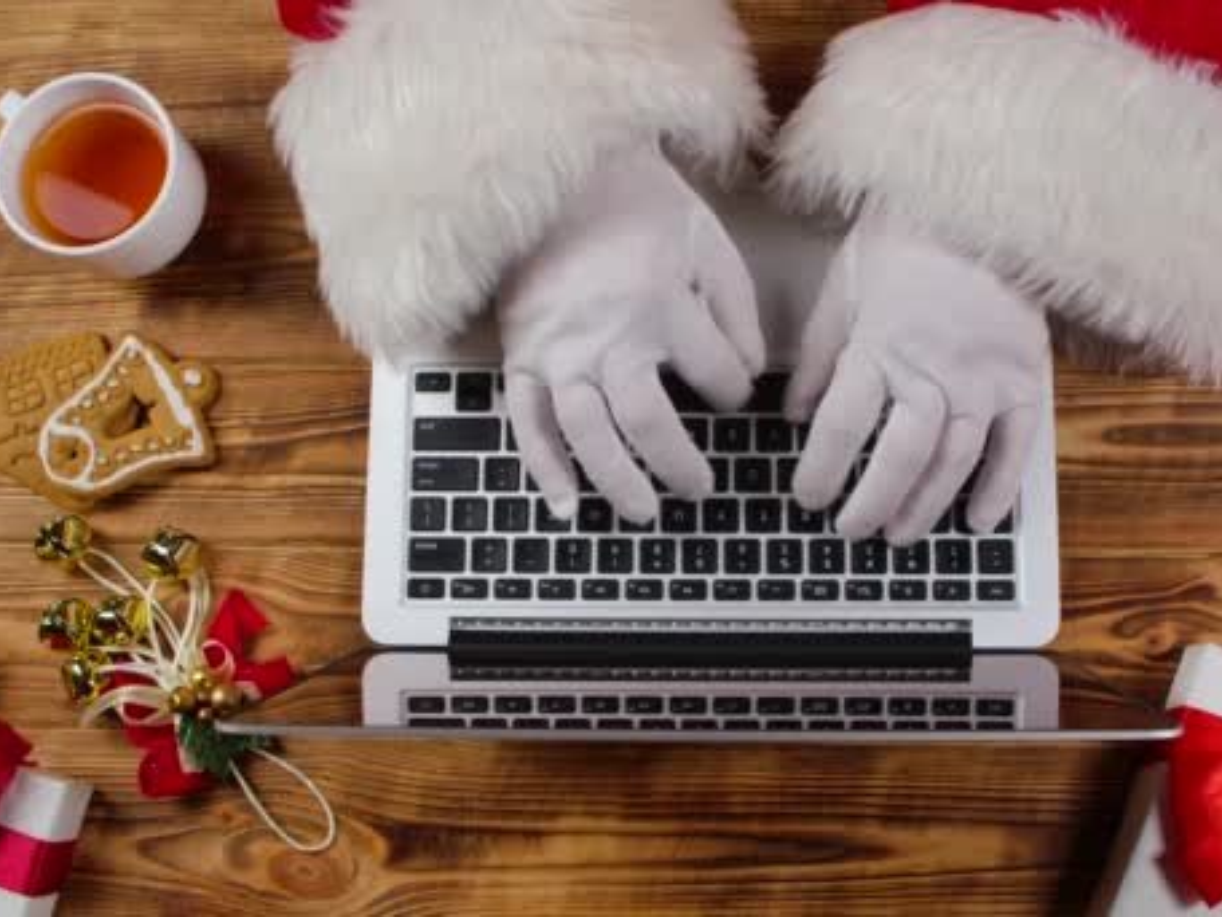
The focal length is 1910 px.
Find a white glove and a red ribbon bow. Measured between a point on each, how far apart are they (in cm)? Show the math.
White glove: pixel (623, 336), depth ≈ 79.1 cm
Red ribbon bow: pixel (247, 677), depth ≈ 86.4 cm
Gap across the image ≈ 22.8 cm
Depth gap = 86.4 - 79.1 = 7.3 cm
Straight-line distance = sqrt(gap across the image^2 + depth gap^2) = sqrt(22.8^2 + 7.3^2) = 23.9 cm
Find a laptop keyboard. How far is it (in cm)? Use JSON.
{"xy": [663, 553], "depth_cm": 83.5}
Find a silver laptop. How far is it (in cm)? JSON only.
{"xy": [687, 577], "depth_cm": 83.3}
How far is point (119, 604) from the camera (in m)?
0.87
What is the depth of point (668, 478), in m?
0.82
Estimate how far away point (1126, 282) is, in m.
0.76
